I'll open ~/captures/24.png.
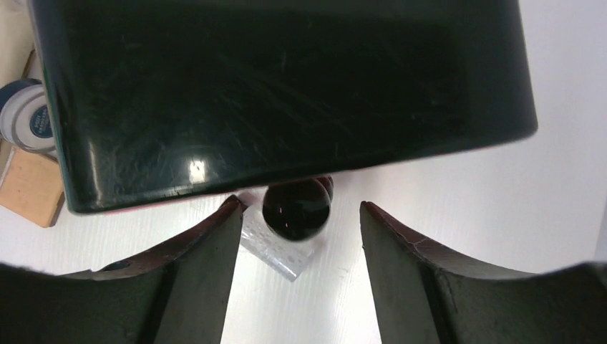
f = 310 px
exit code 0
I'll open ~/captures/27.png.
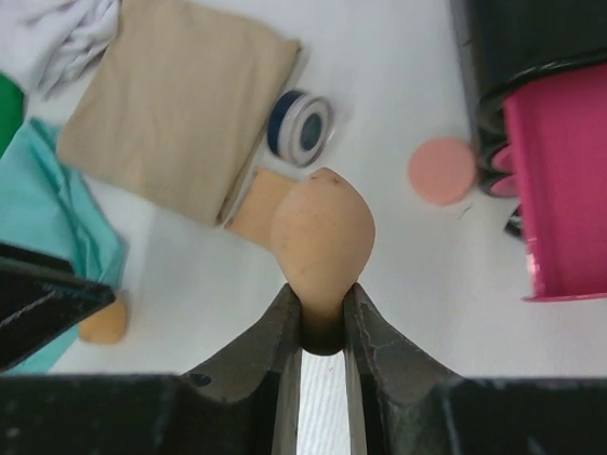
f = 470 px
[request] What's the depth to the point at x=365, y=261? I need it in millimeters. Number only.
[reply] 139
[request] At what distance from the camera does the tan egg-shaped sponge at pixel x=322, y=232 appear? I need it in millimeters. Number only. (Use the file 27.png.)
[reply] 132
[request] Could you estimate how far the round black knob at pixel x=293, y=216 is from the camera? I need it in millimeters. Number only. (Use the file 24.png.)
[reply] 139
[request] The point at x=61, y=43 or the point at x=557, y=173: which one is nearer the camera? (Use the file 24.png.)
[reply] point at x=61, y=43
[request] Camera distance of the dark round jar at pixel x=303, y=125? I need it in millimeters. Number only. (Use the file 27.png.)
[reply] 395
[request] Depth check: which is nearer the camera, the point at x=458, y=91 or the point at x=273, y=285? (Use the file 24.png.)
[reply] point at x=458, y=91
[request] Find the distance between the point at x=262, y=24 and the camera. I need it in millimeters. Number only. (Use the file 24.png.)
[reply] 106
